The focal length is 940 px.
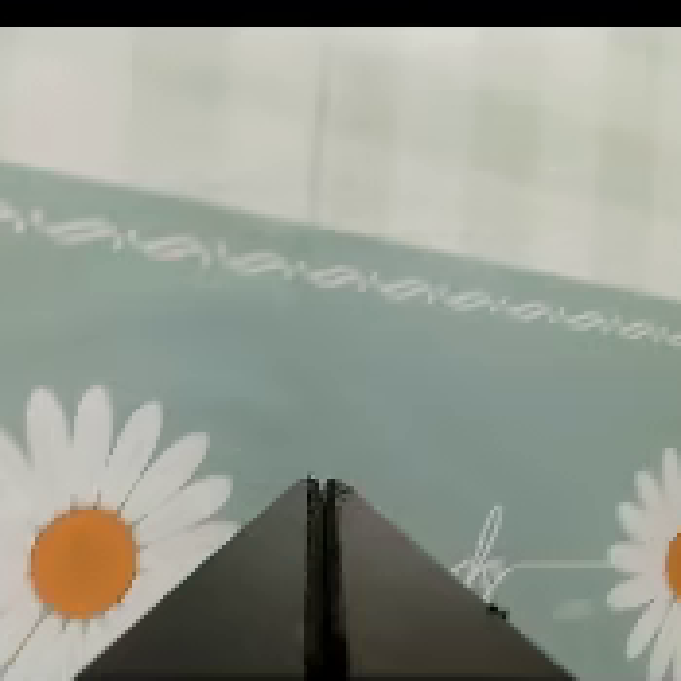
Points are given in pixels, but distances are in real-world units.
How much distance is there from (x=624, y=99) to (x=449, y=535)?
23.9cm

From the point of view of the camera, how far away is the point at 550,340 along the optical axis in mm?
445

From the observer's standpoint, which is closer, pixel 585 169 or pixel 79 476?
pixel 79 476

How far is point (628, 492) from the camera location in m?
0.465

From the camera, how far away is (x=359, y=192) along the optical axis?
0.396 meters

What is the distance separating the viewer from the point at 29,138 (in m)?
0.329

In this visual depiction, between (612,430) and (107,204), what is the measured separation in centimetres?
26.8

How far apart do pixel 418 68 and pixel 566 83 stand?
0.287ft

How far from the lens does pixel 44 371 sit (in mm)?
328

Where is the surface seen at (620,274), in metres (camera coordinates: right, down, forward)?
(0.140, -0.033, 0.470)

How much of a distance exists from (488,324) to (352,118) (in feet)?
0.363

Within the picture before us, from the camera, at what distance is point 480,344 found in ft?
1.391

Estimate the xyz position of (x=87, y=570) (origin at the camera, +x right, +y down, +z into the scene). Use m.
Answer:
(-0.090, 0.082, 0.331)

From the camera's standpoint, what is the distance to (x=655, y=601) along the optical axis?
471mm

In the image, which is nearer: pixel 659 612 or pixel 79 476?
pixel 79 476

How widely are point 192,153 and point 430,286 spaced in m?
0.119

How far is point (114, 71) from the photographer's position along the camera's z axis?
1.134 feet

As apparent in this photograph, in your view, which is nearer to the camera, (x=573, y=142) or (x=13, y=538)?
(x=13, y=538)

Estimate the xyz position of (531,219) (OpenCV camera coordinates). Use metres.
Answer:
(0.090, -0.057, 0.442)

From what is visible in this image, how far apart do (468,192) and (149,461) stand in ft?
0.617

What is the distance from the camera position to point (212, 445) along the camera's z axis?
0.357 meters
